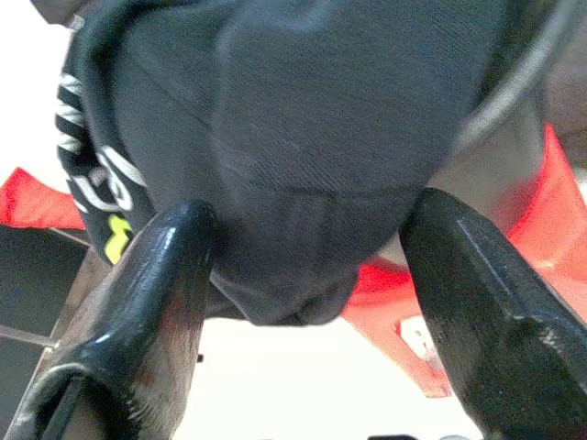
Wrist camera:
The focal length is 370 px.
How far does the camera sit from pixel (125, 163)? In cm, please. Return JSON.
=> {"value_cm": 13.0}
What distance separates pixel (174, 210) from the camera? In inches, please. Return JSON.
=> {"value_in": 3.2}
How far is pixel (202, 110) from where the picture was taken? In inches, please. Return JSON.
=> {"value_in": 3.8}
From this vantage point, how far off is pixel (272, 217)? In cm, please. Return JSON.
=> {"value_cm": 8.8}
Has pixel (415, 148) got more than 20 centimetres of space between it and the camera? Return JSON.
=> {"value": false}
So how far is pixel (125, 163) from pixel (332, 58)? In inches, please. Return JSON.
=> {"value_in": 3.4}
